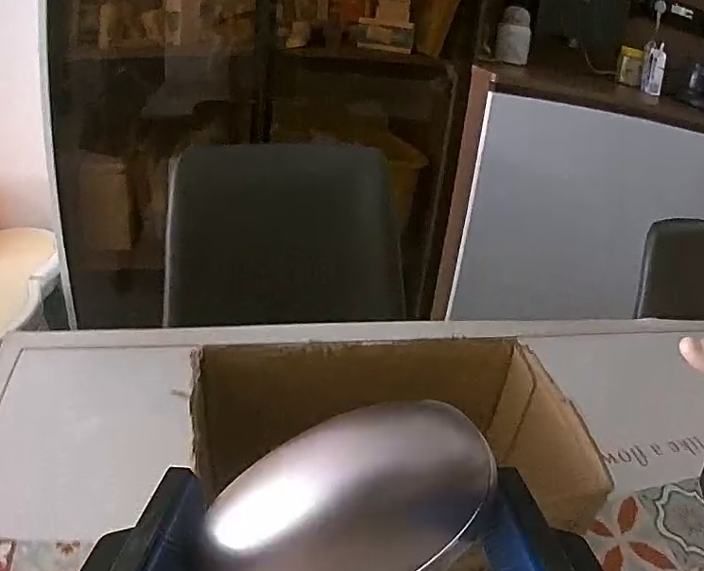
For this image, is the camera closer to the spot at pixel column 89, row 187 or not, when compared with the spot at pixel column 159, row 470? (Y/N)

N

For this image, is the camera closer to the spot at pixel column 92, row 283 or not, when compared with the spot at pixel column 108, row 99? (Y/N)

N

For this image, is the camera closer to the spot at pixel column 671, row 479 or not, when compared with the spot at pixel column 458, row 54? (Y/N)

Y

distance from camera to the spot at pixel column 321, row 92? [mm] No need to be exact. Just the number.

1186

